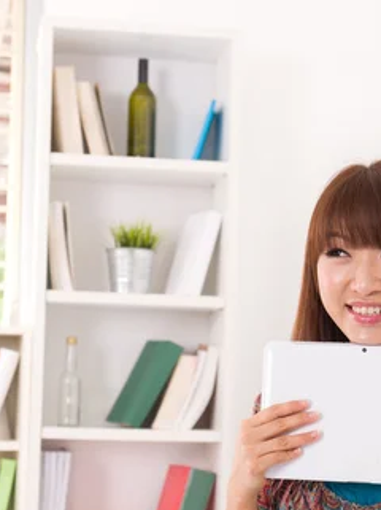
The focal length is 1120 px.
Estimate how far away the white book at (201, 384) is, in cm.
275.2
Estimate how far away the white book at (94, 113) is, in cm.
276.4
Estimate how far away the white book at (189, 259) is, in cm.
275.6
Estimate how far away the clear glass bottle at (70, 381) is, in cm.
278.5
